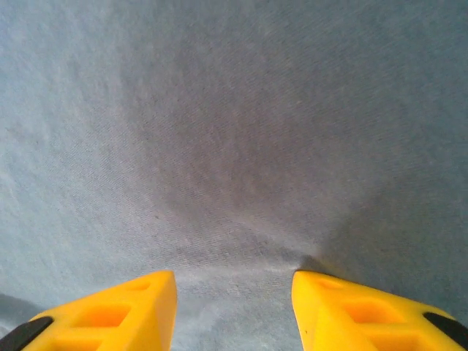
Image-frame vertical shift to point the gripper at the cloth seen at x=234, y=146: Up
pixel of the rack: No rack in view
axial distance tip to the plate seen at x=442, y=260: Not visible
